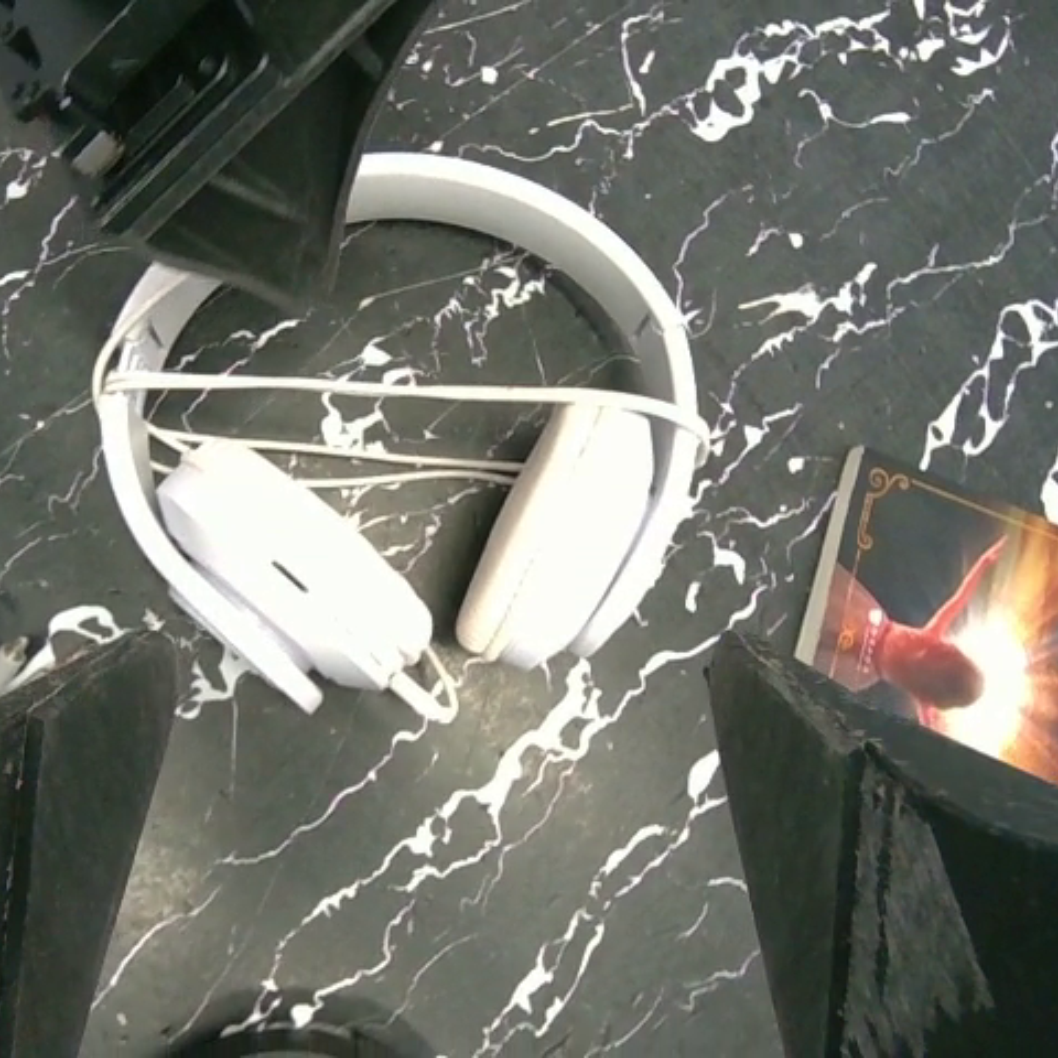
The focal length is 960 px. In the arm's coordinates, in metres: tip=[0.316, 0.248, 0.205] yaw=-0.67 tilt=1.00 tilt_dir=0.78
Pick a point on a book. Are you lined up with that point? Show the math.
Book: at (1003, 629)
Where the gripper would land if lowered straight down: (373, 653)
Offset right in the picture ≈ 0.255 m
Offset up in the picture ≈ 0.007 m
Picture right, in the arm's axes = (cos(yaw), sin(yaw)) = (cos(-0.67), sin(-0.67)) = (0.784, -0.621)
Picture up, in the arm's axes = (-sin(yaw), cos(yaw)) = (0.621, 0.784)
Move = offset right × picture right + offset up × picture up = 0.255 × (0.784, -0.621) + 0.007 × (0.621, 0.784) = (0.204, -0.153) m
Target = tip + move = (0.316, 0.248) + (0.204, -0.153) = (0.520, 0.095) m
Length of the move = √(0.204² + (-0.153)²) = 0.255 m
Lined up (within 0.02 m)? 0.255 ≥ 0.02, so no
